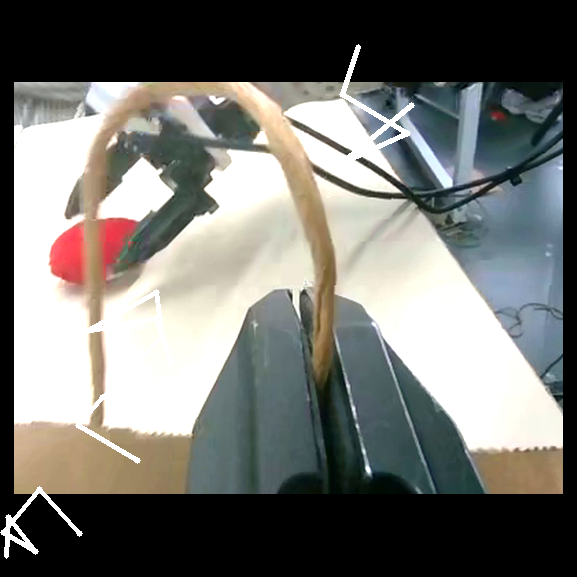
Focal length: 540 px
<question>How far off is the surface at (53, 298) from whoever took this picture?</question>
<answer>40.1 centimeters.</answer>
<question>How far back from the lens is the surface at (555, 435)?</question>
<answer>28.5 centimeters.</answer>
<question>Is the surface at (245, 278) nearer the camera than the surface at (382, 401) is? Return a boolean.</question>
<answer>False</answer>
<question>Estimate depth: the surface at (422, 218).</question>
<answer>43.3 centimeters.</answer>
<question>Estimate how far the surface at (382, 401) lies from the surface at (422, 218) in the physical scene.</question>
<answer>38.3 centimeters.</answer>
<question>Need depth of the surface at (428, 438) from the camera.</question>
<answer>6.5 centimeters.</answer>
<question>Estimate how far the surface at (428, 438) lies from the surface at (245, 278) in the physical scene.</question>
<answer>33.2 centimeters.</answer>
